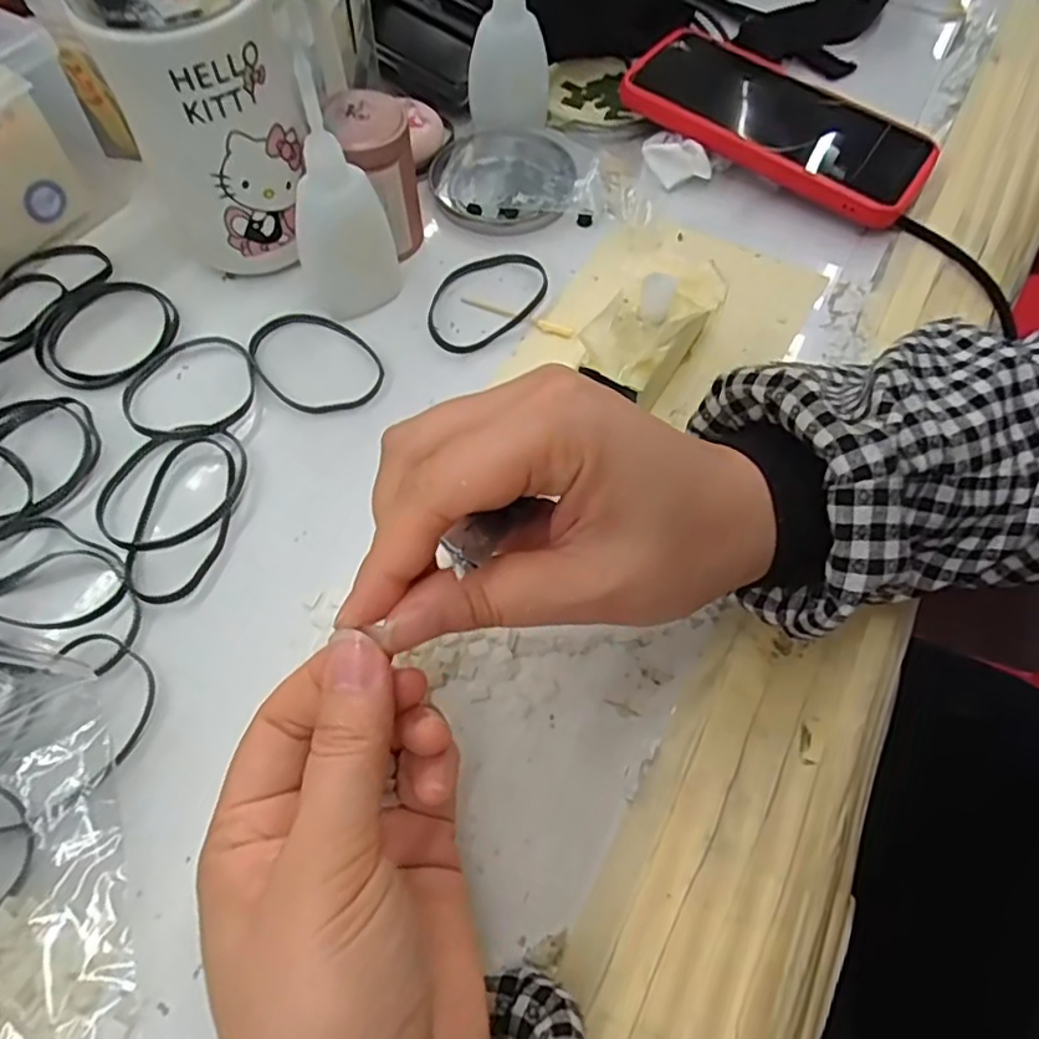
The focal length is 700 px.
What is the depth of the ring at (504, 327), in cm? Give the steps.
Edge pixels: (430, 335), (539, 261)
Actual span: about 6.5 cm
Span in pixels = sqrt((539 - 430)^2 + (335 - 261)^2) = 132 px
Depth = focal length * actual span / span in pixels = 700 * 6.5 / 132 = 34.5 cm
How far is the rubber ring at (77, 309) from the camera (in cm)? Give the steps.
Edge pixels: (36, 335), (177, 335)
Actual span: about 6.7 cm
Span in pixels = 177 - 36 = 141 px
Depth = focal length * actual span / span in pixels = 700 * 6.7 / 141 = 33.3 cm
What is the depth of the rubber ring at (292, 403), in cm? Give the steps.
Edge pixels: (251, 363), (382, 363)
Actual span: about 6.1 cm
Span in pixels = 382 - 251 = 131 px
Depth = focal length * actual span / span in pixels = 700 * 6.1 / 131 = 32.6 cm
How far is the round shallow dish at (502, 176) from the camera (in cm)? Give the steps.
Edge pixels: (428, 181), (576, 181)
Actual span: about 8.2 cm
Span in pixels = 576 - 428 = 148 px
Depth = focal length * actual span / span in pixels = 700 * 8.2 / 148 = 38.8 cm
